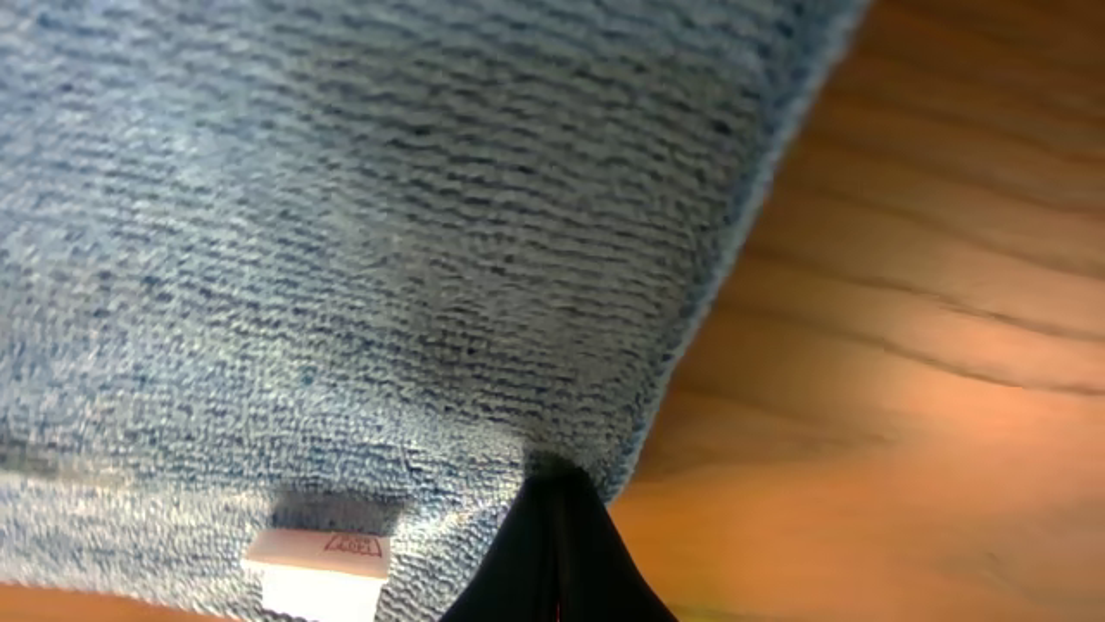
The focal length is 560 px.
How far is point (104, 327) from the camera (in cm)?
7.1
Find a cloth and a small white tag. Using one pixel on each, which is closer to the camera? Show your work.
Cloth: pixel (377, 213), depth ~ 6.3 cm
Small white tag: pixel (323, 569), depth ~ 9.0 cm
Depths: 6.3 < 9.0
Closer: cloth
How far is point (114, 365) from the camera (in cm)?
7.4
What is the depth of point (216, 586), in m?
0.105
